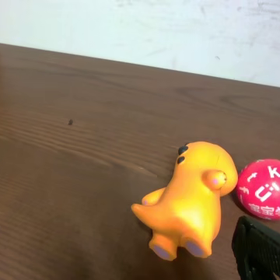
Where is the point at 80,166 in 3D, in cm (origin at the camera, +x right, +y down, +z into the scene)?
(-7.9, 3.4, 32.6)

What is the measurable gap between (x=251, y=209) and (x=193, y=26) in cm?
40.5

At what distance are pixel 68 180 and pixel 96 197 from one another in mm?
44

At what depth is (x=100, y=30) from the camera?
1.910ft

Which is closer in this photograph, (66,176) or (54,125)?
(66,176)

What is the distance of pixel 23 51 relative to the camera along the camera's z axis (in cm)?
61.9

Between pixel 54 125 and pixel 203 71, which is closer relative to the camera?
pixel 54 125

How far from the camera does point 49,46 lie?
2.078 ft

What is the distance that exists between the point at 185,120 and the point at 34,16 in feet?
1.51

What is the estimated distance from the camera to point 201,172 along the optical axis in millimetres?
252

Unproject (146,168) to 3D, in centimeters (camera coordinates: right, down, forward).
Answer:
(0.8, 3.8, 33.8)

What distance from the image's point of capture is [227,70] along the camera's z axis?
579mm

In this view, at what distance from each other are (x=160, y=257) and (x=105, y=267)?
5.2 cm

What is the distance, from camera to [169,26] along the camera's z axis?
548 mm

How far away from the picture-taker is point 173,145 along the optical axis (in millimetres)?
383

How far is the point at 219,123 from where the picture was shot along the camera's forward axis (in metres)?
0.45

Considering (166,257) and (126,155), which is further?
(126,155)

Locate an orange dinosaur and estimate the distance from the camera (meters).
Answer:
[189,197], 0.225 meters
